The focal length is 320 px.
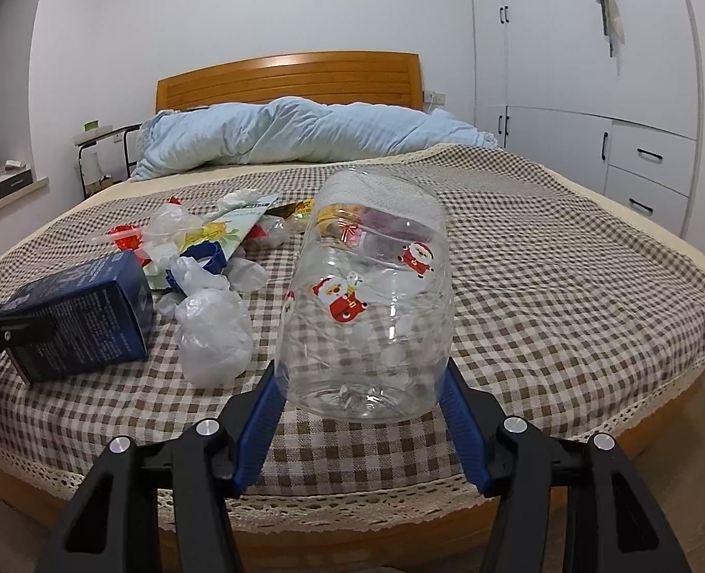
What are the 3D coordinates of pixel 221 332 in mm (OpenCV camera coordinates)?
(-73, 25, 164)

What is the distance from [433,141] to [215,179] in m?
0.670

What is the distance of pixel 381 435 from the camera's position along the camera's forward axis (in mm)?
141

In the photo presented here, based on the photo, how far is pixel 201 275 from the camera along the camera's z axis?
0.636 feet

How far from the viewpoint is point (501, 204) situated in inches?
18.32

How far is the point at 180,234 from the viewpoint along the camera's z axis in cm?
27.1

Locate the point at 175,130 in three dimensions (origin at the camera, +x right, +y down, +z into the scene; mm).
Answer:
(-756, -657, 1083)

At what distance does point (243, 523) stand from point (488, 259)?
309 millimetres

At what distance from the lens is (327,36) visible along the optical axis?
1.589m

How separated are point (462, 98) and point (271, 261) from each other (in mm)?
2205

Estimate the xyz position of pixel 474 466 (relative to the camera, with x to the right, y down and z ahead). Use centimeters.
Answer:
(3.2, 4.8, 7.1)

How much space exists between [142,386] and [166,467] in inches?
4.91

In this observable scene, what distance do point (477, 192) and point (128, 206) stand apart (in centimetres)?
77.7

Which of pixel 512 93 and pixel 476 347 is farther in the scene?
pixel 512 93

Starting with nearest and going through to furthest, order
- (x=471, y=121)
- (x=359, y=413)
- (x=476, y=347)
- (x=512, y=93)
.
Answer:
(x=359, y=413), (x=476, y=347), (x=512, y=93), (x=471, y=121)

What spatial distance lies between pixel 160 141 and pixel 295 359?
1.455 metres

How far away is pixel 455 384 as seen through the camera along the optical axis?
0.328 feet

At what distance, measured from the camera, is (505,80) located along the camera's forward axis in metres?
1.472

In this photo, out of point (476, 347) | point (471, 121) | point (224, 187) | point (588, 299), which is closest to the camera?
point (476, 347)

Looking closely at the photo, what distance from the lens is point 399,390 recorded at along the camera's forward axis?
0.326 ft

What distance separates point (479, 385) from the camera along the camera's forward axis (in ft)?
0.531

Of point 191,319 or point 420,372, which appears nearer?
point 420,372

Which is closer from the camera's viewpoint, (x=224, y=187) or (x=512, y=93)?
(x=224, y=187)
